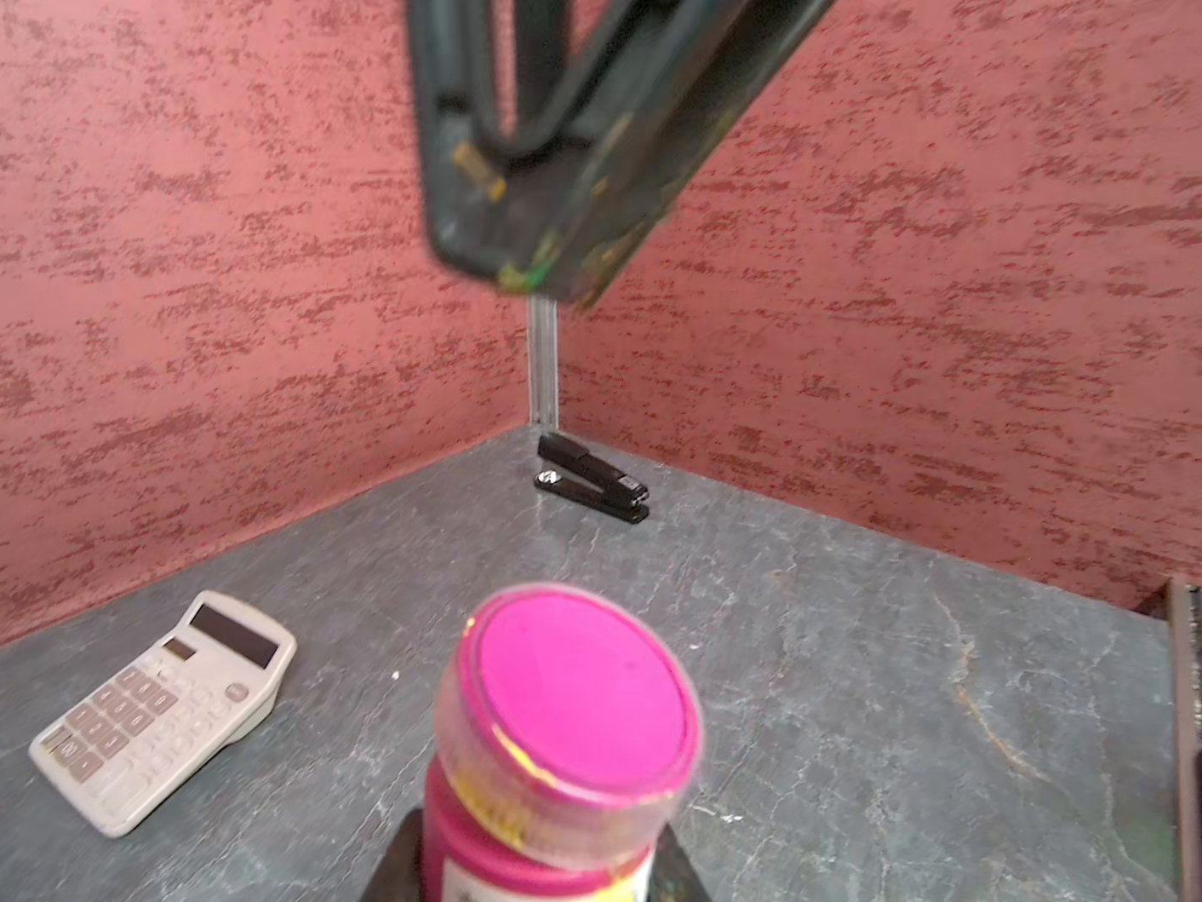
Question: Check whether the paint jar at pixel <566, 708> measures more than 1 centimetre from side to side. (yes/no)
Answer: yes

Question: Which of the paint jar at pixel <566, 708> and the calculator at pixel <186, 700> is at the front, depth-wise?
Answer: the paint jar

